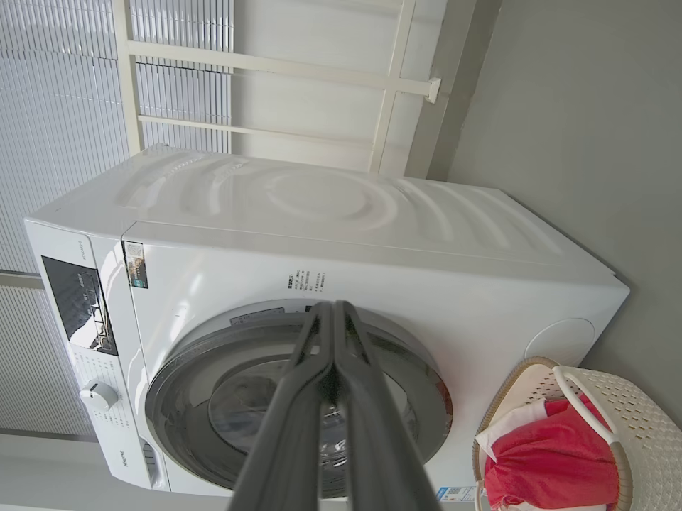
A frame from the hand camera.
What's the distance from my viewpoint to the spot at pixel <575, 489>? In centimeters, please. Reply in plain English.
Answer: The spot at pixel <575, 489> lies at roughly 45.0 centimeters from the camera.
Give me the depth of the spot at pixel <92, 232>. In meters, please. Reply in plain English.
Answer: The spot at pixel <92, 232> lies at roughly 0.455 meters from the camera.
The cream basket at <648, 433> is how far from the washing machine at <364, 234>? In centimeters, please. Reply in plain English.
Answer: Between the washing machine at <364, 234> and the cream basket at <648, 433>, the distance is 45.0 centimeters.
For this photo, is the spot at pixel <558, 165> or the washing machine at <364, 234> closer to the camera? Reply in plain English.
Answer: Comparing how far the spot at pixel <558, 165> and the washing machine at <364, 234> are from the camera, the nearer is the washing machine at <364, 234>.
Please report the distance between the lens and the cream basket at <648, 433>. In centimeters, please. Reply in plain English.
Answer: The camera is separated from the cream basket at <648, 433> by 40.6 centimeters.
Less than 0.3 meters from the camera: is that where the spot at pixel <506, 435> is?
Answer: No.
